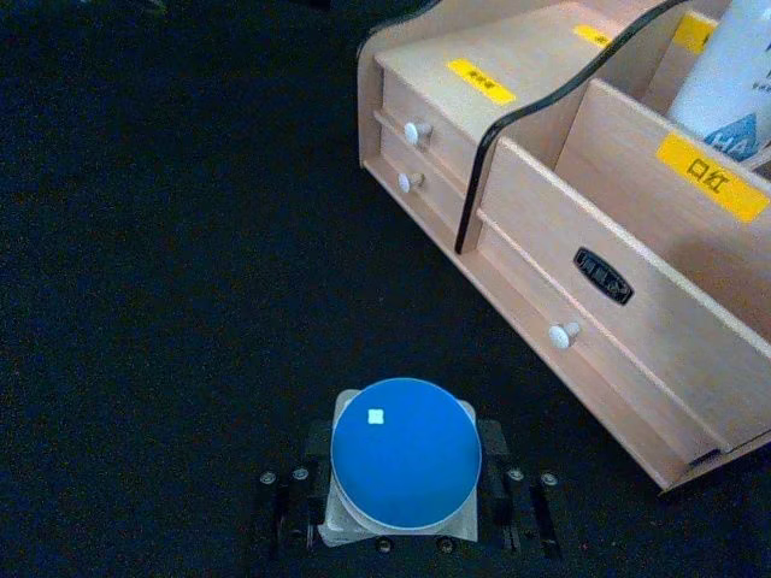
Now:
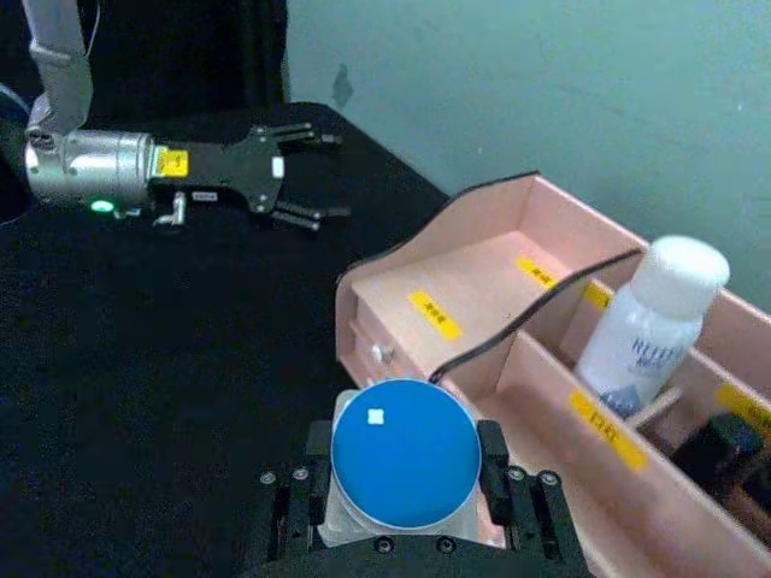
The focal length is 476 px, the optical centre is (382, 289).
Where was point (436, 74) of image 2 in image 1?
out of view
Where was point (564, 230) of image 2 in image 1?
out of view
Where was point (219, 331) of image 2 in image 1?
[223, 143]
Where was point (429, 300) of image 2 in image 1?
[473, 67]
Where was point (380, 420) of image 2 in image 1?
moved
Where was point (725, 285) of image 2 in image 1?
out of view
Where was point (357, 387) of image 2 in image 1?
[386, 192]
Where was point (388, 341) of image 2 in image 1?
[425, 116]
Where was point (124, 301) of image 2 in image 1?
[110, 117]
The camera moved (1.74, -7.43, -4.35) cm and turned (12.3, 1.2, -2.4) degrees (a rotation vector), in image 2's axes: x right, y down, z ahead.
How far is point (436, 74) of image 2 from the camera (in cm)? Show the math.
Same point in image 1: out of view, so can't triangulate
Estimated depth ≈ 59.0 cm
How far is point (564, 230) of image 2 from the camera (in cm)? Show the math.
Same point in image 1: out of view, so can't triangulate
Estimated depth ≈ 38.2 cm
